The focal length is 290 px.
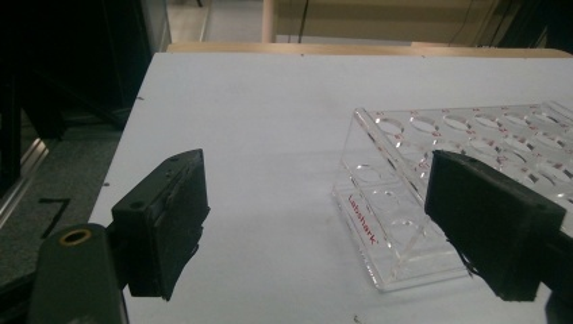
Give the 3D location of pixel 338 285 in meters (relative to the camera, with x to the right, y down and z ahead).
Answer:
(0.031, 0.071, 0.166)

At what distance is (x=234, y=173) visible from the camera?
0.746 feet

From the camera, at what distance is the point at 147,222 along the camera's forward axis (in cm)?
6.4

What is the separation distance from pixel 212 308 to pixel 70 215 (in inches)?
44.64

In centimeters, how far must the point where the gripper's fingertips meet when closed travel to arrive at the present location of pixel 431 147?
8.7

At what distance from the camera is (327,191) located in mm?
222

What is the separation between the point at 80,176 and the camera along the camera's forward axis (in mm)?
1163

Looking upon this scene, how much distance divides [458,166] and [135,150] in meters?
0.229

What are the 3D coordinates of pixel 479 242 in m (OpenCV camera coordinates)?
(0.053, 0.022, 0.080)

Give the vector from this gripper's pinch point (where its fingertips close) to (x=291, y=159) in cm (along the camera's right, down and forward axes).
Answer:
(-0.5, -0.8, 13.3)

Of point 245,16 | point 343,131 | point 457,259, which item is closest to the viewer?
point 457,259

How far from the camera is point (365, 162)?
0.641 feet

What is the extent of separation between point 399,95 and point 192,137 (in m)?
0.248

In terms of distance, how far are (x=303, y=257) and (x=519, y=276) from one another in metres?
0.121

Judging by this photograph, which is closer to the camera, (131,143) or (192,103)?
(131,143)

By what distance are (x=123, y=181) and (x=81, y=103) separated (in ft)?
4.246

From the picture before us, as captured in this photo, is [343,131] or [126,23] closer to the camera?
[343,131]

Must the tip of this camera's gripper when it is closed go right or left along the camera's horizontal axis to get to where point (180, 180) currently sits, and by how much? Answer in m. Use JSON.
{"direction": "left", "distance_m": 0.039}

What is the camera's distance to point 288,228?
19.3 centimetres

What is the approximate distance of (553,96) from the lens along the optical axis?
15.45 inches

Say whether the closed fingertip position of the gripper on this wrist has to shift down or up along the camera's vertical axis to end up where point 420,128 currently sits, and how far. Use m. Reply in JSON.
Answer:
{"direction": "up", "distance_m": 0.026}

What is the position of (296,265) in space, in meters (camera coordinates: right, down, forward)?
(0.007, 0.062, 0.174)

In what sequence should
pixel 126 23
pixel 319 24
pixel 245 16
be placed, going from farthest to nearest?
1. pixel 245 16
2. pixel 319 24
3. pixel 126 23

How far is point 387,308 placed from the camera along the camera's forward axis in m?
0.159

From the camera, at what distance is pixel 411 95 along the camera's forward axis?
358 millimetres

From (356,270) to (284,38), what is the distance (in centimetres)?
154.8
